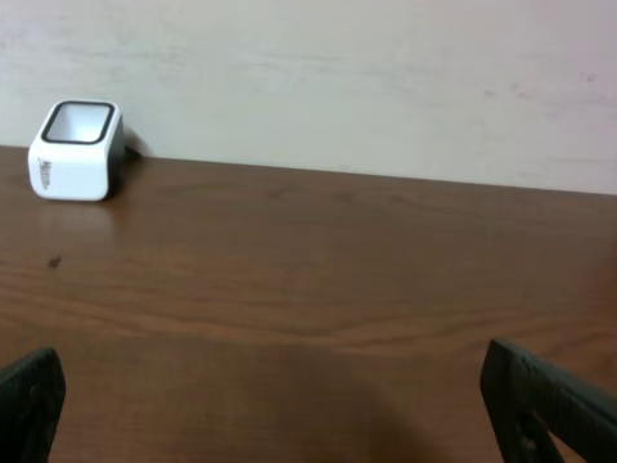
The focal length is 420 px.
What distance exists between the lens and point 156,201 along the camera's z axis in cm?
48.7

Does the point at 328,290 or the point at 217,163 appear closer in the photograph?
the point at 328,290

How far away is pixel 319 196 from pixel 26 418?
48.7 cm

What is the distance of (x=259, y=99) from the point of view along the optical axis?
0.561 m

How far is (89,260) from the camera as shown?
1.234 feet

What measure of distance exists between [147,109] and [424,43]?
1.234ft

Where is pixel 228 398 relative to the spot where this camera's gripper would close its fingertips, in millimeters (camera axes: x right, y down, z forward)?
(-44, 77, 181)

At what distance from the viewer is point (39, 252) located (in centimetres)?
37.5

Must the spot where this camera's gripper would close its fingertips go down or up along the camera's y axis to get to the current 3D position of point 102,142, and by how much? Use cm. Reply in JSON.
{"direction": "up", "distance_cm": 13.6}

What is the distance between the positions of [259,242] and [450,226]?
0.775 feet

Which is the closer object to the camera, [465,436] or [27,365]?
[27,365]

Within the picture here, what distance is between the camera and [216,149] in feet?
1.952

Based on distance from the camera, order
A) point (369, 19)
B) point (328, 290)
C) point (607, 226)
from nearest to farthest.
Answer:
point (328, 290)
point (369, 19)
point (607, 226)

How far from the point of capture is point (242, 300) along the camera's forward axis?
1.177ft

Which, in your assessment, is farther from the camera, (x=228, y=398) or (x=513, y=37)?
(x=513, y=37)

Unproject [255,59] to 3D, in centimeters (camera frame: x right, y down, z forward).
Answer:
(-7.0, -22.3, 53.5)

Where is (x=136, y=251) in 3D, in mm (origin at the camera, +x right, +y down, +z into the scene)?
(-170, 20, 398)

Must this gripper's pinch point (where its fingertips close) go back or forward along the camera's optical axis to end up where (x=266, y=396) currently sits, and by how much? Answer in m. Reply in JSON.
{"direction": "forward", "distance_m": 0.186}

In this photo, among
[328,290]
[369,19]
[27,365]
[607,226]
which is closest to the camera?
[27,365]

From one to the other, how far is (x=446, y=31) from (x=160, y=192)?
0.409m

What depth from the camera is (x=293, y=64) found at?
1.778ft

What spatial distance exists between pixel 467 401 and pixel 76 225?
1.300ft

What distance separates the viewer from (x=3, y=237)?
38.7 cm

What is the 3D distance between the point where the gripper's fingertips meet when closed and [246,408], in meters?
0.197

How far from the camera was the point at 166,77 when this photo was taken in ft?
1.767

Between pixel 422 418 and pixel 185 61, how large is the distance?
1.594ft

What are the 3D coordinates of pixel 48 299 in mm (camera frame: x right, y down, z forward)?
(-217, 57, 326)
